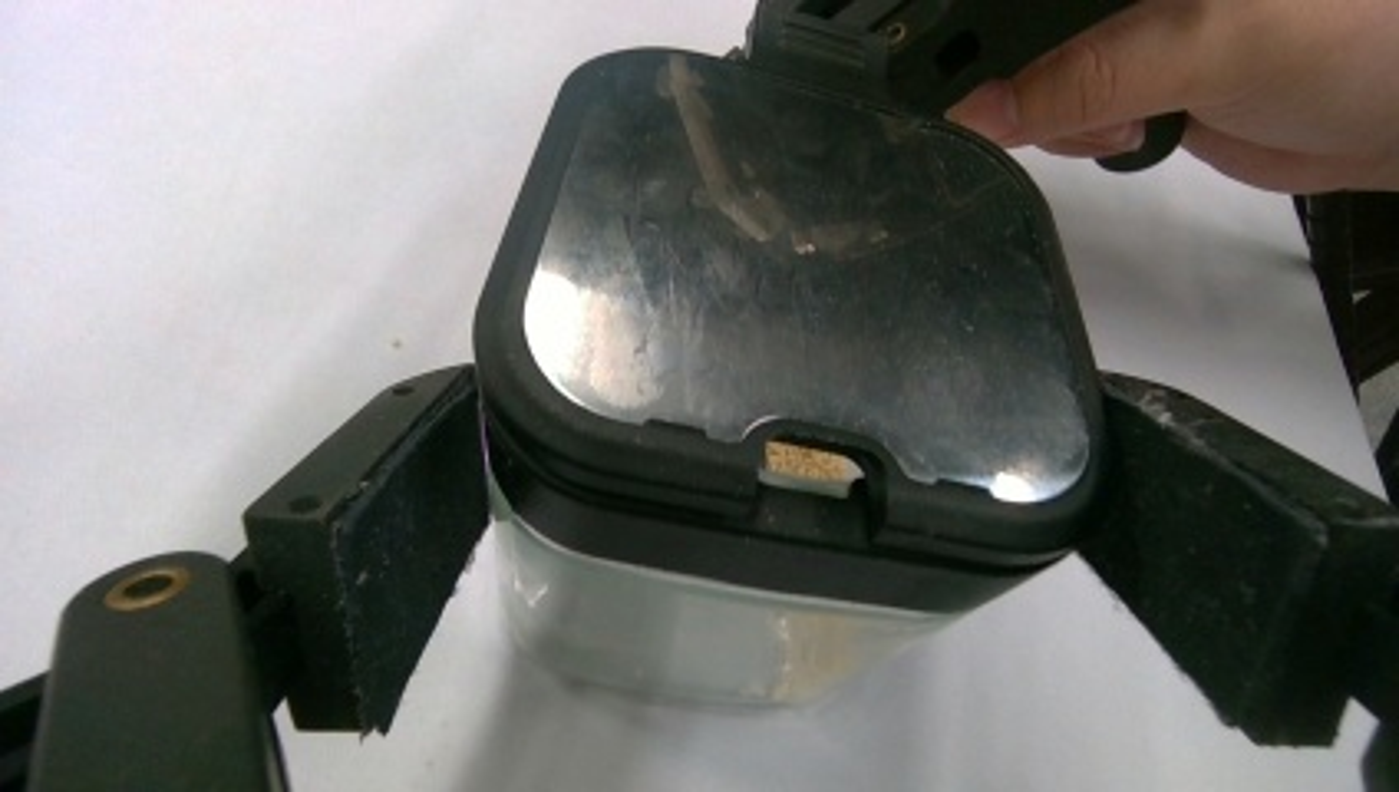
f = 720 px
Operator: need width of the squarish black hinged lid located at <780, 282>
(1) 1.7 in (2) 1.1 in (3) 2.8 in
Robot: (3) 2.8 in
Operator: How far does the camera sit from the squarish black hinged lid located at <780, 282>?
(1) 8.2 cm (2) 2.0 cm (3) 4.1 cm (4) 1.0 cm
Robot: (1) 8.2 cm
